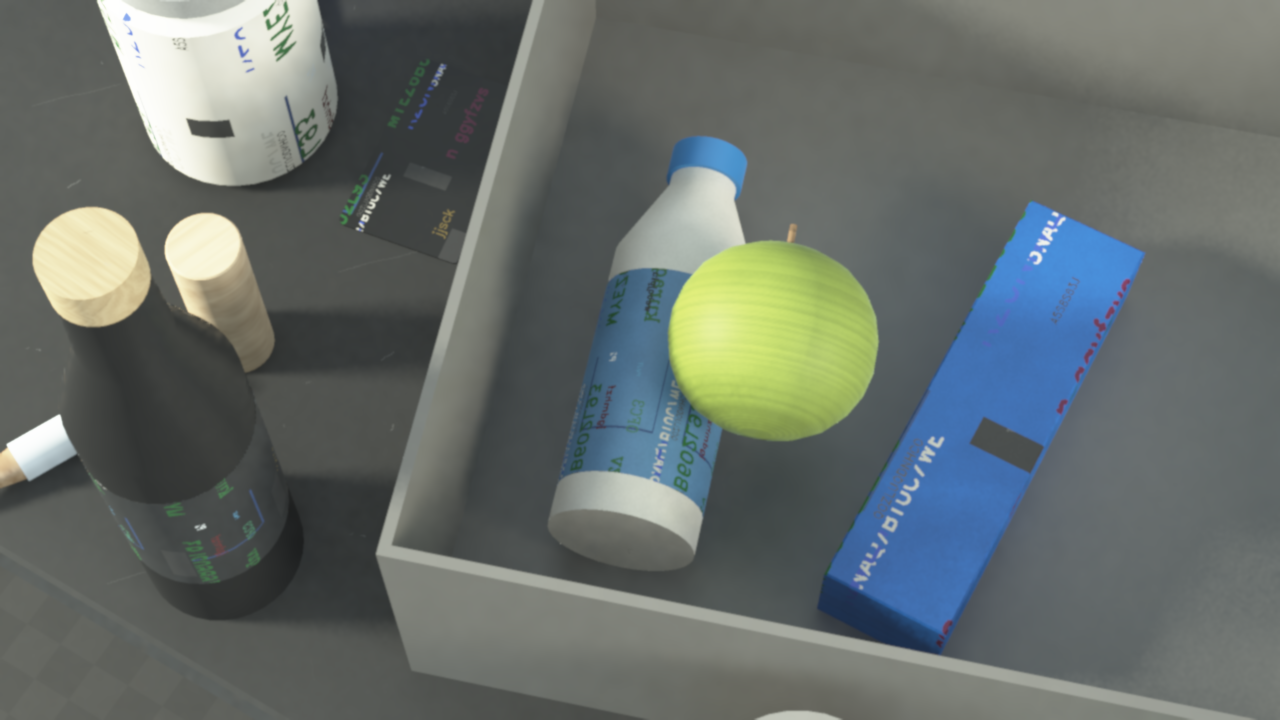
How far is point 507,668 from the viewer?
2.579 feet

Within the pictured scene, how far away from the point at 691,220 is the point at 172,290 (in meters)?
0.214

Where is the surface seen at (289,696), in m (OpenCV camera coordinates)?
(-0.129, 0.124, 0.810)

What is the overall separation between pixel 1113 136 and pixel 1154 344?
9.6 centimetres

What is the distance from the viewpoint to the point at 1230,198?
2.945 feet

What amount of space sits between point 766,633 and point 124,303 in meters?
0.223

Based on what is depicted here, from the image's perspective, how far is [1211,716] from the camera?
2.237ft

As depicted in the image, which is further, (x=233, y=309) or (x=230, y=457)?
(x=233, y=309)

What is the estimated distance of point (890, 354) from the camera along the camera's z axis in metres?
0.867

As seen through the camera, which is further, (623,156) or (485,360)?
(623,156)

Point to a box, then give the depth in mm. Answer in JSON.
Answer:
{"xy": [979, 433], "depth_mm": 810}

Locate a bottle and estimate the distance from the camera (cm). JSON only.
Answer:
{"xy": [167, 425], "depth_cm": 68.5}

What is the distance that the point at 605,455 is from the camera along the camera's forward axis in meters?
0.790

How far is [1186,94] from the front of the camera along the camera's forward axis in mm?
897

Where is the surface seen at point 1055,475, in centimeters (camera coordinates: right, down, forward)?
(15.9, 4.4, 84.4)

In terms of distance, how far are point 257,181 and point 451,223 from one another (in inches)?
3.19

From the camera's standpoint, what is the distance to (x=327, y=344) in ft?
2.863

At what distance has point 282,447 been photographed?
33.59 inches

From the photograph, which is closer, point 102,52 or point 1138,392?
point 1138,392
